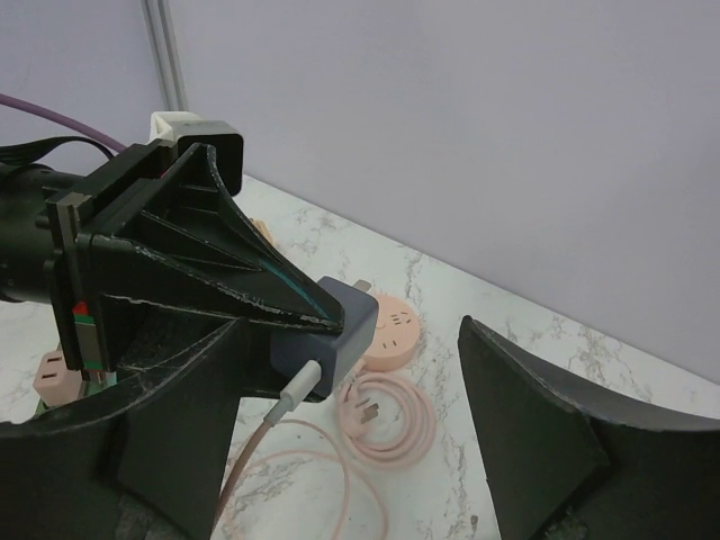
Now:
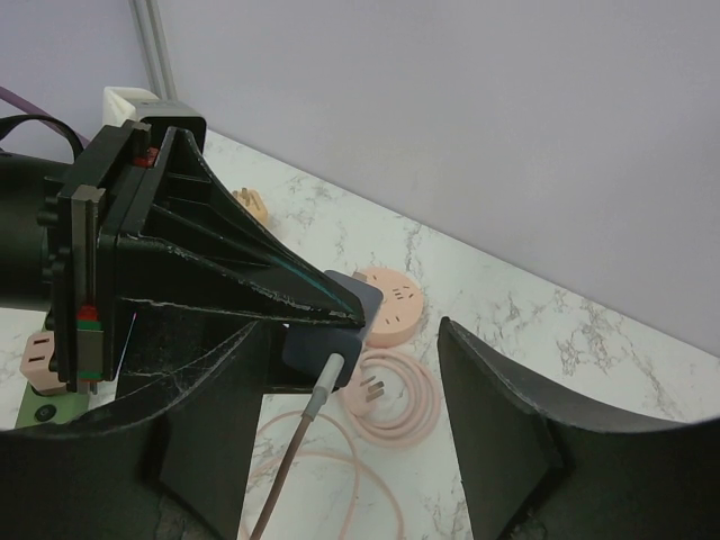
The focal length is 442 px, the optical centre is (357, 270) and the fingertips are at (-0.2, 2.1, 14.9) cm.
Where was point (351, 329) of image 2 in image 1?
[327, 335]
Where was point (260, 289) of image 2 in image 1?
[227, 290]
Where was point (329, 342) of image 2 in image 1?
[305, 349]
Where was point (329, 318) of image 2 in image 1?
[300, 323]
